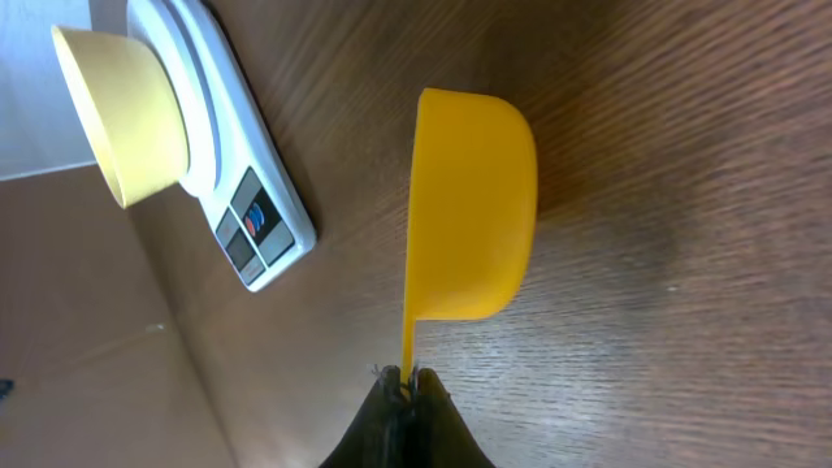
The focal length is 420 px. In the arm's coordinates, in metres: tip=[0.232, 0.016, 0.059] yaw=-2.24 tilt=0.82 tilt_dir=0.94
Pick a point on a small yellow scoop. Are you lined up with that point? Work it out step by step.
Small yellow scoop: pixel (475, 161)
Spot straight below the gripper: (571, 276)
Offset right in the image ≈ -0.013 m
Offset up in the image ≈ 0.043 m
Image right, in the arm's axes = (cos(yaw), sin(yaw)) = (cos(-2.24), sin(-2.24)) = (-0.620, -0.784)
Image up, in the arm's axes = (-sin(yaw), cos(yaw)) = (0.784, -0.620)
Move = offset right × image right + offset up × image up = -0.013 × (-0.620, -0.784) + 0.043 × (0.784, -0.620) = (0.042, -0.016) m
New position = tip + move = (0.232, 0.016) + (0.042, -0.016) = (0.274, 0.000) m
Length of the move = √(0.042² + (-0.016)²) = 0.045 m
Lined up (within 0.02 m)? 0.045 ≥ 0.02, so no
